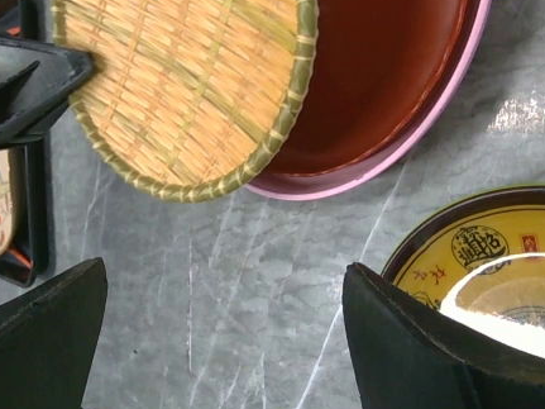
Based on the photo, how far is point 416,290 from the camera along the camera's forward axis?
0.233 meters

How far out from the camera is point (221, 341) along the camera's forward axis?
0.350 meters

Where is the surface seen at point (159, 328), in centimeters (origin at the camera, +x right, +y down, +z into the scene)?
(-9.3, 10.2, 40.3)

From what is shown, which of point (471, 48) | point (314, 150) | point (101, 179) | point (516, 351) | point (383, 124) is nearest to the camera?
point (516, 351)

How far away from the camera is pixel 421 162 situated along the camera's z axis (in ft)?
0.795

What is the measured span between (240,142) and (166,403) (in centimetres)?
26.3

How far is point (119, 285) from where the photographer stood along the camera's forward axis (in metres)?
0.443

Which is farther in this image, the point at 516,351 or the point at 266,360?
the point at 266,360

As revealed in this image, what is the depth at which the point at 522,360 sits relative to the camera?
7.9cm

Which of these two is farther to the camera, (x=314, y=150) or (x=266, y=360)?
(x=266, y=360)

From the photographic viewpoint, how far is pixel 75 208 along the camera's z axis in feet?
1.627

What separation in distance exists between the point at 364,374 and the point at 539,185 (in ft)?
0.370

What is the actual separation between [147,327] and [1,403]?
346mm

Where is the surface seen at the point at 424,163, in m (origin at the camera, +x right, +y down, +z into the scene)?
(0.072, -0.019, 0.241)

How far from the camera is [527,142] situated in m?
0.211

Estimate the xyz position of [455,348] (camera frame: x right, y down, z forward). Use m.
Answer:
(0.030, 0.024, 0.084)

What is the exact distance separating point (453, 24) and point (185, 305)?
265mm

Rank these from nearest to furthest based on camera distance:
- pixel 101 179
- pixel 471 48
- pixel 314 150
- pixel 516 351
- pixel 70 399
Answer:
pixel 516 351 → pixel 70 399 → pixel 471 48 → pixel 314 150 → pixel 101 179

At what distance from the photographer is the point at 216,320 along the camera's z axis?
35.2cm

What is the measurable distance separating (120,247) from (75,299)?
330 millimetres

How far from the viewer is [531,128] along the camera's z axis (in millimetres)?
209

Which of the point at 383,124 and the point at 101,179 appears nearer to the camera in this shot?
the point at 383,124
